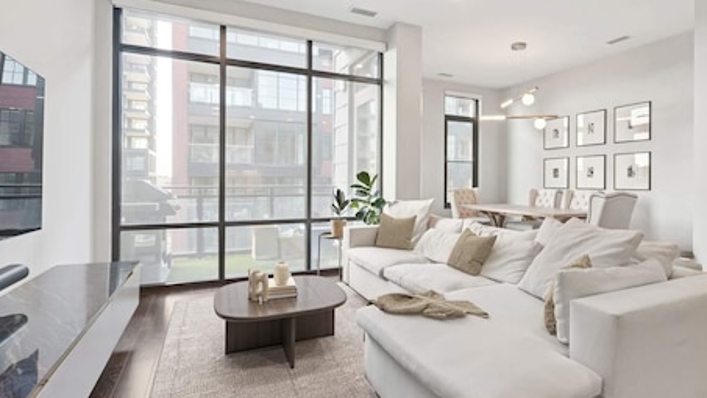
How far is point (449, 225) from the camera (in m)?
3.966
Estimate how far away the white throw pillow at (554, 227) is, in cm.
287.3
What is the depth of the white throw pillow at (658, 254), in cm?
234.6
